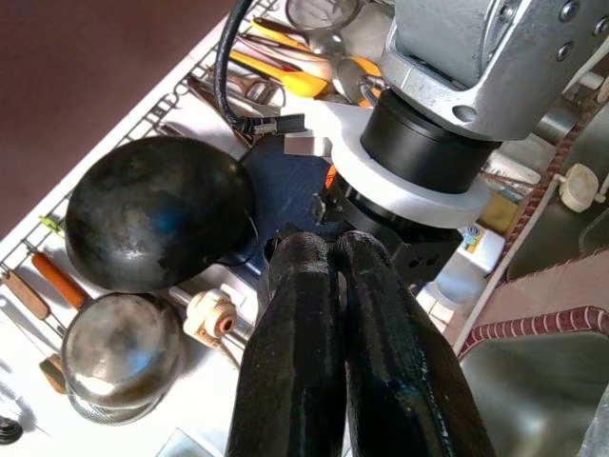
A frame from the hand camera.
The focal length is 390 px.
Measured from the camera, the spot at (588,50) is 0.122 m away.
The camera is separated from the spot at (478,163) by 0.150 m.
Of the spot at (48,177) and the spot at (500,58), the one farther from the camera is the spot at (48,177).
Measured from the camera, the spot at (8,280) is 0.632 m away.
